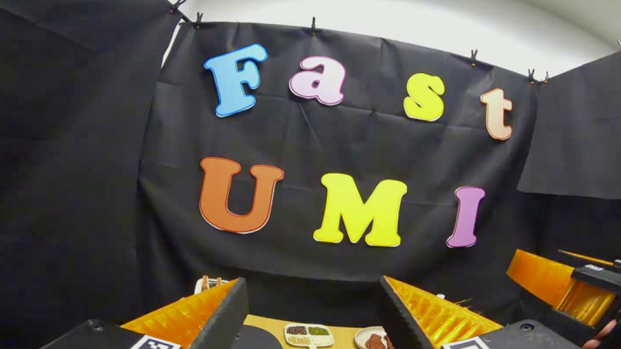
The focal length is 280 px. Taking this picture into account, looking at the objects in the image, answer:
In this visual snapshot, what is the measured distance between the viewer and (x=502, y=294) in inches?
32.56

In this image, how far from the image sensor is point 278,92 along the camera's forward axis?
3.549ft

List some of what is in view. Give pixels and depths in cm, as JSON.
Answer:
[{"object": "divided dish", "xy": [308, 335], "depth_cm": 74.5}, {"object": "small plate", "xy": [374, 341], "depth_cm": 71.1}]

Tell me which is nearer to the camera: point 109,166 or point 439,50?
point 109,166

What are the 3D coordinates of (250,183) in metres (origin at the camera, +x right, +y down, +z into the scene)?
(-0.230, 0.041, 1.040)

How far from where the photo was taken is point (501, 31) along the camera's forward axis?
4.196 feet

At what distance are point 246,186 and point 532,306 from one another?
1.332 m

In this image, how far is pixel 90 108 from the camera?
694 mm

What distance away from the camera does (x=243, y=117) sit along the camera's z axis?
107.6 cm

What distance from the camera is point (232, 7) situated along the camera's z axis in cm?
141.0

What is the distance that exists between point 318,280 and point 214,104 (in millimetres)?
904

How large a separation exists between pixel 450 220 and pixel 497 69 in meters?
0.887

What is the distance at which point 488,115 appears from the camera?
3.335 feet

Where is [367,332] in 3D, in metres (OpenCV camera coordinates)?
(0.182, 0.600, 0.773)

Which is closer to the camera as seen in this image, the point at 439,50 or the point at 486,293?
the point at 486,293

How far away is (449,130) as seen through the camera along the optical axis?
3.398 feet

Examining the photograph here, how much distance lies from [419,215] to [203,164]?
2.872ft

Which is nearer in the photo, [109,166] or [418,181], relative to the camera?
[109,166]
